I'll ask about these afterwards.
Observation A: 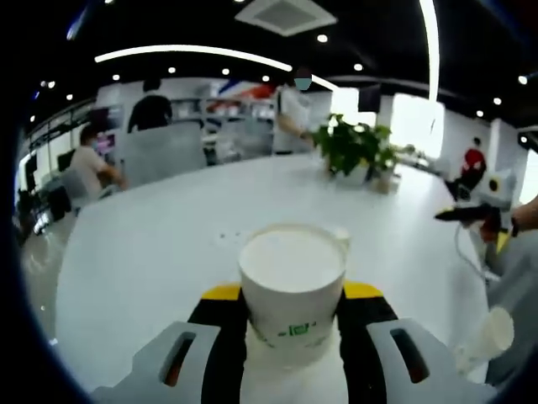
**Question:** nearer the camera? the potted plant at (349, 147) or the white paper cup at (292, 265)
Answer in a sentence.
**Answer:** Between the potted plant at (349, 147) and the white paper cup at (292, 265), the lens is nearest to the white paper cup.

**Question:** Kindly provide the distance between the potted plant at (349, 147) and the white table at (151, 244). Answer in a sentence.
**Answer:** Measured in 3D, the distance from the potted plant at (349, 147) to the white table at (151, 244) is 27.5 inches.

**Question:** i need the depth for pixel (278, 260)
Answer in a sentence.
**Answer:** Pixel (278, 260) appears at a camera distance of 3.2 inches.

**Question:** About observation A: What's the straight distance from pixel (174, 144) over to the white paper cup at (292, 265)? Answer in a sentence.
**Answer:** The 3D distance between pixel (174, 144) and the white paper cup at (292, 265) comes to 37.4 inches.

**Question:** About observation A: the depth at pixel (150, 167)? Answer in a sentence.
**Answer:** The distance between the lens and pixel (150, 167) is 26.2 inches.

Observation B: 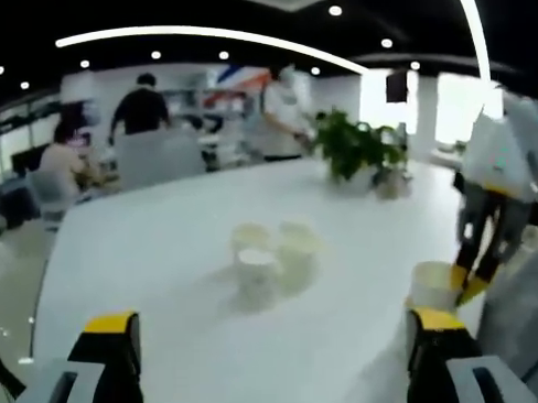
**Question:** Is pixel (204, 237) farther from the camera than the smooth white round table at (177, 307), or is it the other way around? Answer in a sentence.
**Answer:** Between pixel (204, 237) and the smooth white round table at (177, 307), the one lying at greater depth is pixel (204, 237).

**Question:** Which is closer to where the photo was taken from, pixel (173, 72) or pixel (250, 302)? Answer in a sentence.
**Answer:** Measured from the camera, the closer of pixel (173, 72) and pixel (250, 302) is pixel (250, 302).

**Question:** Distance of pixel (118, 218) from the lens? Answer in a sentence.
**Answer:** Along the camera's viewing axis, pixel (118, 218) is 26.1 inches out.

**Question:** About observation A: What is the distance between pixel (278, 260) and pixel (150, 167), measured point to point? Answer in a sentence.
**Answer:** Taking depth into account, pixel (278, 260) and pixel (150, 167) are 35.6 inches apart.

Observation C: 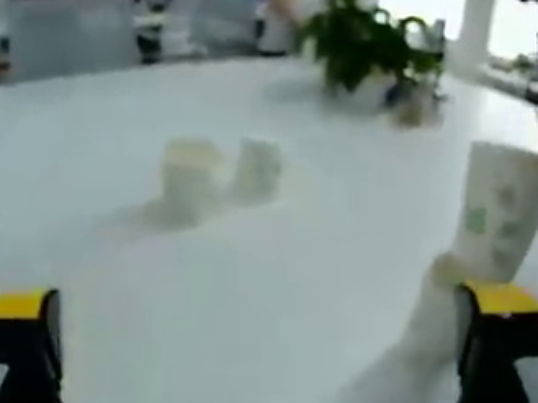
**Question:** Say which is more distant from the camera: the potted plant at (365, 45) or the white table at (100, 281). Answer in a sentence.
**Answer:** Of the potted plant at (365, 45) and the white table at (100, 281), the more remote from the camera is the potted plant.

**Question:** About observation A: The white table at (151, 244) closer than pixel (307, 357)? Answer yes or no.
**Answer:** No.

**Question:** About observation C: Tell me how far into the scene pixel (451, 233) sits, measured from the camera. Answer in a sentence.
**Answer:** Pixel (451, 233) appears at a camera distance of 17.4 inches.

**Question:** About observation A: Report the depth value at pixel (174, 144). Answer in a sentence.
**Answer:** Measured from the camera, pixel (174, 144) is 29.4 inches away.

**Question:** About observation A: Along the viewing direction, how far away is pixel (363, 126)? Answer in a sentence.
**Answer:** The photo places pixel (363, 126) at a depth of 26.0 inches.

